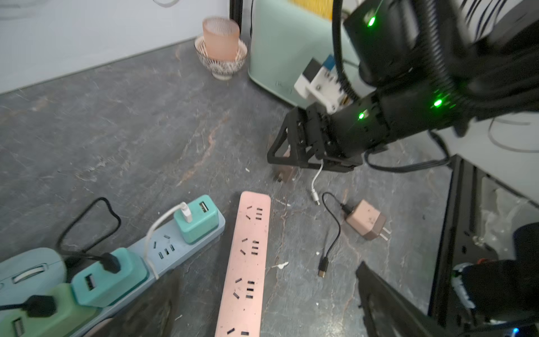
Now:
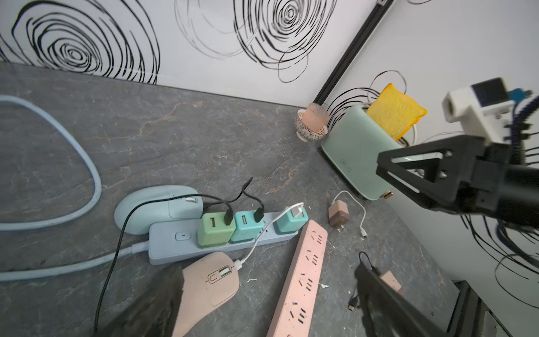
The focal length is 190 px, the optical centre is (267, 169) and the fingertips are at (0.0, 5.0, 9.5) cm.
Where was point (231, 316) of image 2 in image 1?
out of view
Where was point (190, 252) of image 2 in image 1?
out of view
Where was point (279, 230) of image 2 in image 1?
[186, 241]
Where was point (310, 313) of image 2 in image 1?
[255, 330]
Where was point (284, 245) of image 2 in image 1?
[217, 243]
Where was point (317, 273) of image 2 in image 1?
[260, 265]
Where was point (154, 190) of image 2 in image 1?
out of view
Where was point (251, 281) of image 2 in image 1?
[175, 322]
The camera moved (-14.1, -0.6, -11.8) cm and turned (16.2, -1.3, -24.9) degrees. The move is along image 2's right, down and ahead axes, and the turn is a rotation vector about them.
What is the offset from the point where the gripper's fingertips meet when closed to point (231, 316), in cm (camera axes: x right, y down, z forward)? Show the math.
In image 1: out of view, so can't triangulate
Estimated depth ≈ 24.6 cm
Right of the camera ≈ -4.7 cm
Down from the camera ≈ 17.8 cm
Offset = (right, down, depth) - fingertips = (-4.7, 17.8, 24.6) - (0.0, 5.0, 9.5) = (-4.7, 12.8, 15.1) cm
Between the fingers? no
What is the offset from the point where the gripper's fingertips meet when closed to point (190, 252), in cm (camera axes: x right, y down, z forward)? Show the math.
In image 1: out of view, so can't triangulate
Estimated depth ≈ 24.4 cm
Right of the camera ≈ -9.9 cm
Down from the camera ≈ 10.0 cm
Offset = (right, down, depth) - fingertips = (-9.9, 10.0, 24.4) - (0.0, 5.0, 9.5) = (-9.9, 5.0, 14.9) cm
Between the fingers? no
